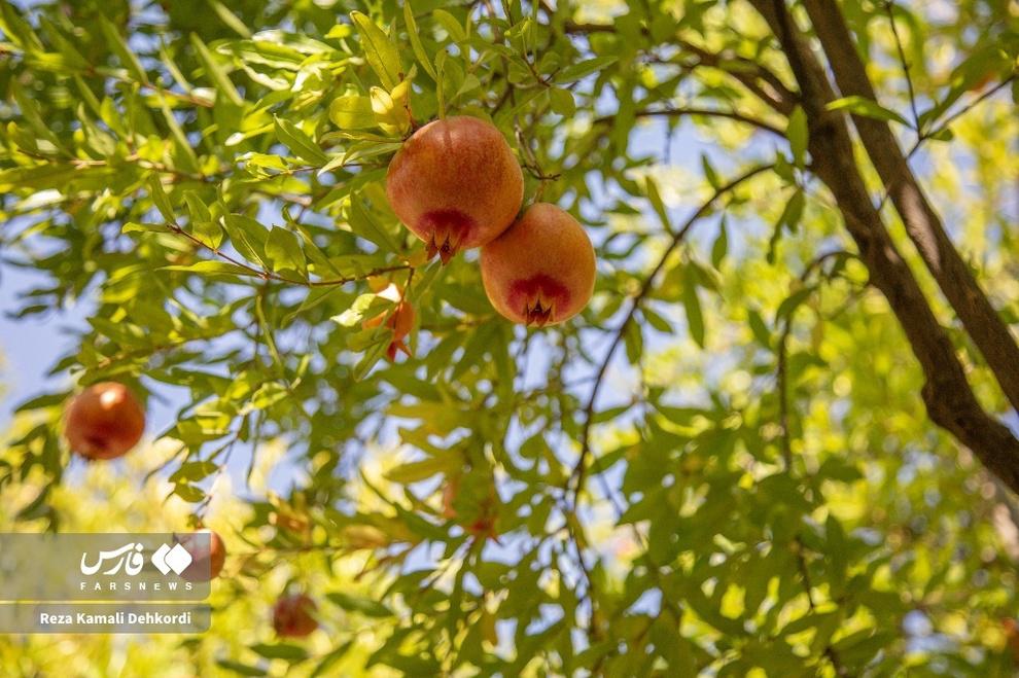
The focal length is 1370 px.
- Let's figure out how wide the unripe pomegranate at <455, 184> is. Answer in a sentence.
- The real width of the unripe pomegranate at <455, 184> is roughly 3.5 inches.
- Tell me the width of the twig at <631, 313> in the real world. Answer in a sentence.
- To fit around the twig at <631, 313>, the fingers should spread 0.2 inches.
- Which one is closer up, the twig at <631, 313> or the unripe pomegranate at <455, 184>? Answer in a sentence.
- Out of the twig at <631, 313> and the unripe pomegranate at <455, 184>, closest to the camera is the unripe pomegranate.
